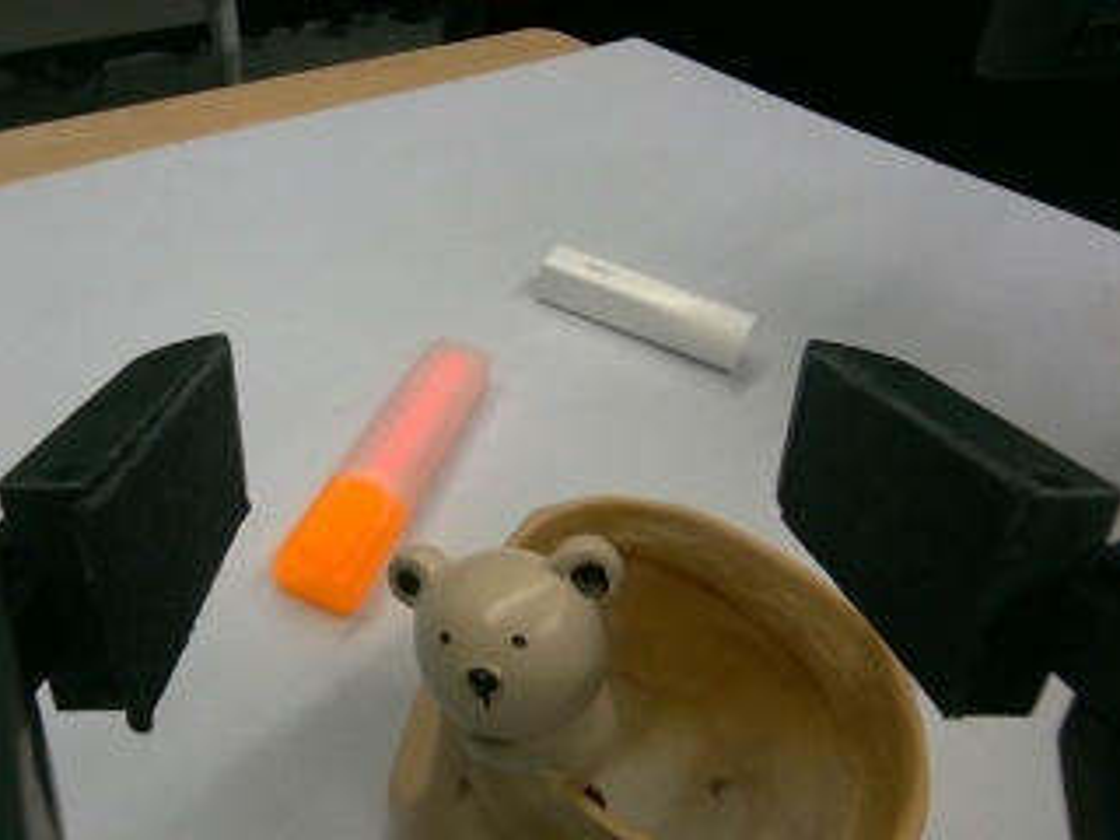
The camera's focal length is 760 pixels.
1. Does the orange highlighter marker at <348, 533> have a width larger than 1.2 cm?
Yes.
